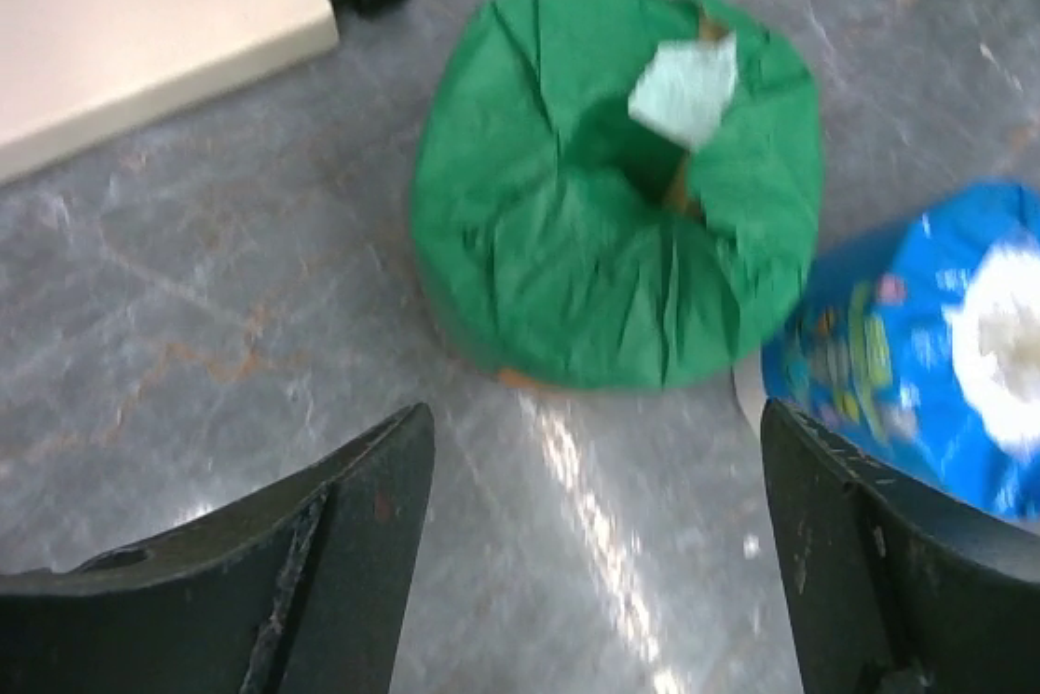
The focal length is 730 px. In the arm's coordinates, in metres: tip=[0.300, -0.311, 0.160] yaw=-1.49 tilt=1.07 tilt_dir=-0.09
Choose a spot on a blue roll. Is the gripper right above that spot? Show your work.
Blue roll: at (968, 349)
Going straight down, the gripper lands at: (494, 439)
Error right in the picture ≈ 0.133 m
Error up in the picture ≈ 0.024 m
Picture right, in the arm's axes = (cos(yaw), sin(yaw)) = (cos(-1.49), sin(-1.49)) = (0.081, -0.997)
Picture up, in the arm's axes = (-sin(yaw), cos(yaw)) = (0.997, 0.081)
Move = error right × picture right + error up × picture up = 0.133 × (0.081, -0.997) + 0.024 × (0.997, 0.081) = (0.035, -0.131) m
Target = tip + move = (0.300, -0.311) + (0.035, -0.131) = (0.335, -0.442) m
Distance to move = √(0.035² + (-0.131)²) = 0.136 m
Lined up (within 0.02 m)? 0.136 ≥ 0.02, so no
